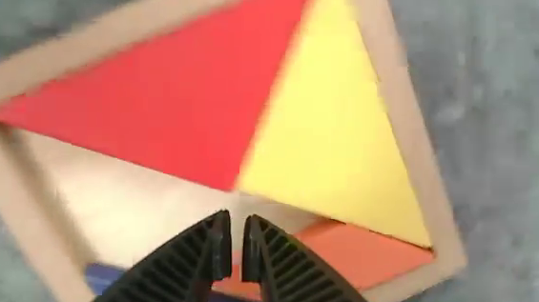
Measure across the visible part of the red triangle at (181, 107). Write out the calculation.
Actual size ≈ 4.6 cm
Opposite edges: (151, 38), (216, 187)
Apparent size = √((216 - 151)² + (187 - 38)²) = 163 px
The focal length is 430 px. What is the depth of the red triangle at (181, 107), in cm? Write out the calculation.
Depth = focal length × actual size / apparent size = 430 × 4.6 / 163 = 12.1 cm
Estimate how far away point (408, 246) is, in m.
0.145
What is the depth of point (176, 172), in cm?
12.7
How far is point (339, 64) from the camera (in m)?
0.126
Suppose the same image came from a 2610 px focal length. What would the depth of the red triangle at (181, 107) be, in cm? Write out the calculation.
Depth = focal length × actual size / apparent size = 2610 × 4.6 / 163 = 73.7 cm
